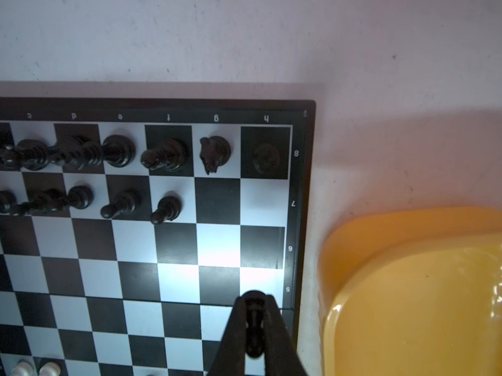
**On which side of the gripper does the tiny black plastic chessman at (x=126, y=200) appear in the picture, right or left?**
left

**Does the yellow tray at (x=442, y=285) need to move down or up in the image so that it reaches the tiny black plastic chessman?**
up

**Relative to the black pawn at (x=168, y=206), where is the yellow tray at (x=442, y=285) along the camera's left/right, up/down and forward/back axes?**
right 20.4 cm, down 5.9 cm, forward 2.3 cm

